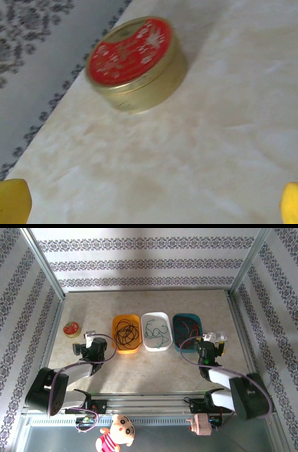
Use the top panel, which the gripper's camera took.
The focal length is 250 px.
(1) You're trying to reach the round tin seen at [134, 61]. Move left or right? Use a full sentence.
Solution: Horizontally, the round tin seen at [134, 61] is offset from the gripper to the left.
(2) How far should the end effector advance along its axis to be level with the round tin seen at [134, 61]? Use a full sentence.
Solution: Ignoring sideways offset, the round tin seen at [134, 61] is ahead of the fingertips along the tool axis by 15.4 cm.
